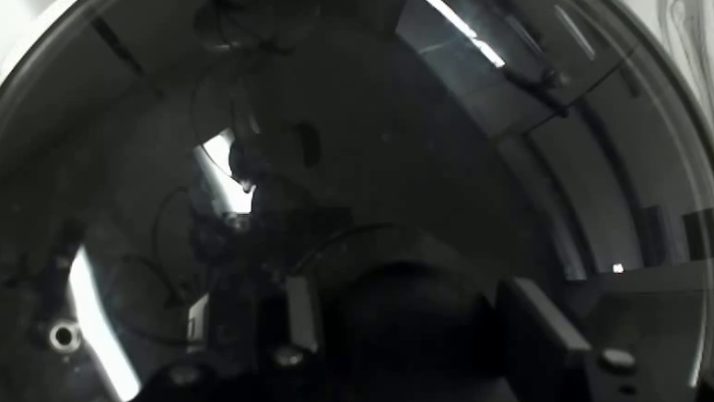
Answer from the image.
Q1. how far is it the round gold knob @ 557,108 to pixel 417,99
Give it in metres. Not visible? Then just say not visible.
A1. not visible

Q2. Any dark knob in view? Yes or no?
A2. Yes.

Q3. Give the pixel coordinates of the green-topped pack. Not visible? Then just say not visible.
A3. not visible

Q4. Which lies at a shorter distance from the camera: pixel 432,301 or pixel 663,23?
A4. That would be pixel 432,301.

